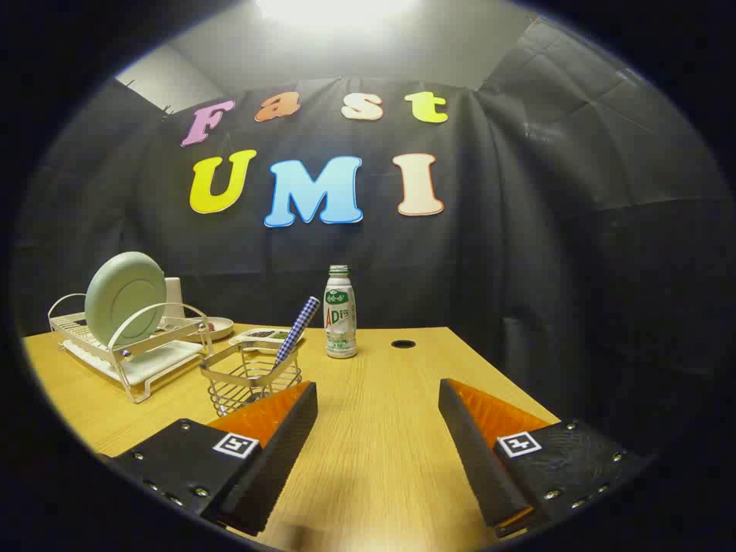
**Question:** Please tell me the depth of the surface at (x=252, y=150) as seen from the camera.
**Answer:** Around 86.7 centimeters.

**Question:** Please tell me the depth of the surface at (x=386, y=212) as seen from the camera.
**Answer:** Around 86.5 centimeters.

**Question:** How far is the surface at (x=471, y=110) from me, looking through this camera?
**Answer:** Around 90.8 centimeters.

